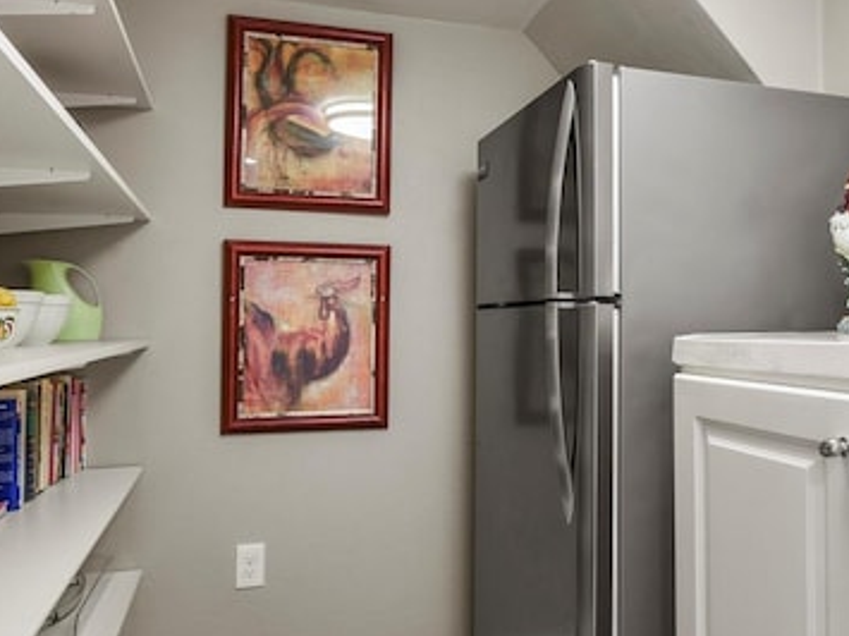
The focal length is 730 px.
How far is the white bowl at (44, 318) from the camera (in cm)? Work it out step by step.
Edge pixels: (59, 294), (37, 346)
Real size ≈ 11.6 cm
Size in the image = √((59 - 37)² + (346 - 294)²) = 56 px
Distance from the camera = focal length × real size / size in the image = 730 × 11.6 / 56 = 151.2 cm
